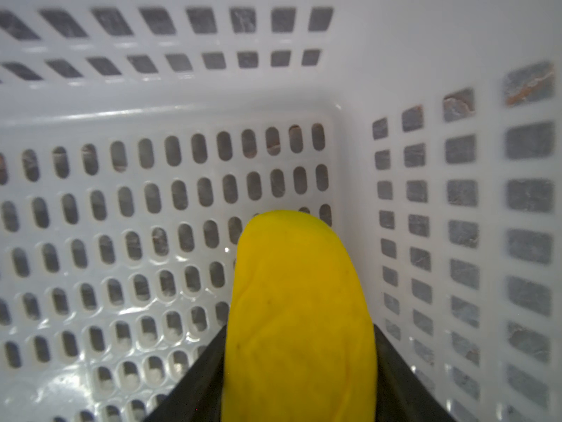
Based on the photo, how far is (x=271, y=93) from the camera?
0.294 feet

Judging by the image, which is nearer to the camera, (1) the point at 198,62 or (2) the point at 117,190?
(1) the point at 198,62

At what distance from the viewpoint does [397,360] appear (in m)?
0.07

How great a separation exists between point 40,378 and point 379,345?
131 millimetres

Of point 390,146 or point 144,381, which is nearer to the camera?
point 390,146

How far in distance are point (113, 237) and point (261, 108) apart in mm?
73

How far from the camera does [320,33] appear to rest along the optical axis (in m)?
0.07

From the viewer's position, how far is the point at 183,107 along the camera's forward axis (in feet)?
0.29

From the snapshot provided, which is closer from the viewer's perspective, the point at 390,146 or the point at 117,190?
the point at 390,146

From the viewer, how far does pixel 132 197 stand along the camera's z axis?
3.75 inches

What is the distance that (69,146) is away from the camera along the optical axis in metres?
0.09

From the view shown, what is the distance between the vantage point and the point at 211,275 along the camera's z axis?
103 millimetres

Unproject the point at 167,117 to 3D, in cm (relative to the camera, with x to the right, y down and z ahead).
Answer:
(-4.2, -3.3, 9.1)

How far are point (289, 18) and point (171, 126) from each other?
0.06 m

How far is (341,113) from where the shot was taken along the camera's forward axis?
0.09 m

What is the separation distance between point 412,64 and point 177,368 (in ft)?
0.45

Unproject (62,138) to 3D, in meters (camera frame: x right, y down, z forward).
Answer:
(-0.077, -0.024, 0.090)

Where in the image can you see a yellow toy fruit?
(298, 273)
